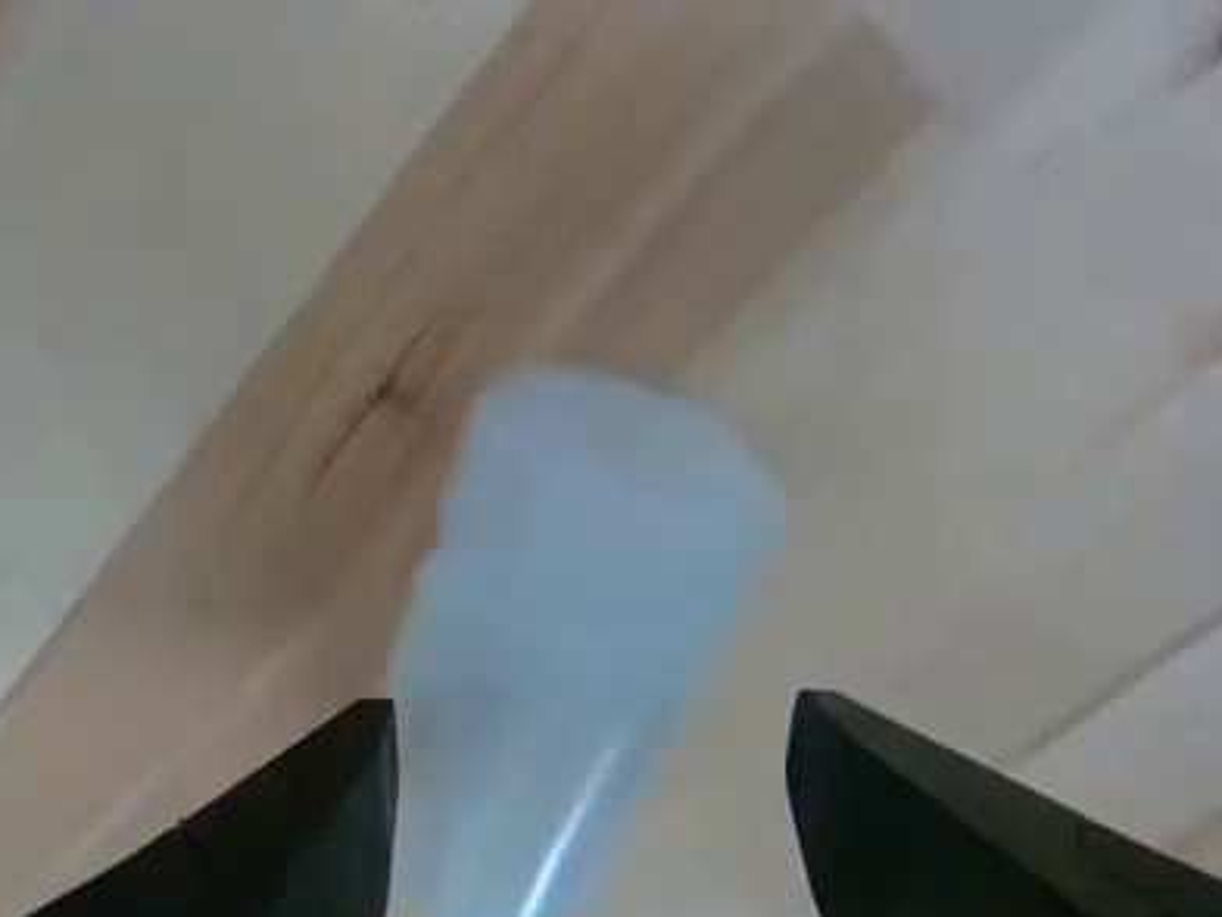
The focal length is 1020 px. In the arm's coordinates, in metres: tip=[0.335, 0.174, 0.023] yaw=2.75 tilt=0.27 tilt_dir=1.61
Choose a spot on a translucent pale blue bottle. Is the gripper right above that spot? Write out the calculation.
Translucent pale blue bottle: pixel (572, 653)
Where the gripper would land: (559, 618)
Error right in the image: about 0.001 m
Error up in the image: about -0.006 m
Image right, in the arm's axes = (cos(yaw), sin(yaw)) = (cos(2.75), sin(2.75)) = (-0.924, 0.382)
Image up, in the arm's axes = (-sin(yaw), cos(yaw)) = (-0.382, -0.924)
Move = error right * image right + error up * image up = 0.001 * (-0.924, 0.382) + (-0.006) * (-0.382, -0.924) = (0.001, 0.006) m
Goal = tip + move = (0.335, 0.174) + (0.001, 0.006) = (0.336, 0.180) m
Distance to move = sqrt(0.001^2 + 0.006^2) = 0.006 m
Lined up (within 0.02 m)? 0.006 < 0.02, so yes
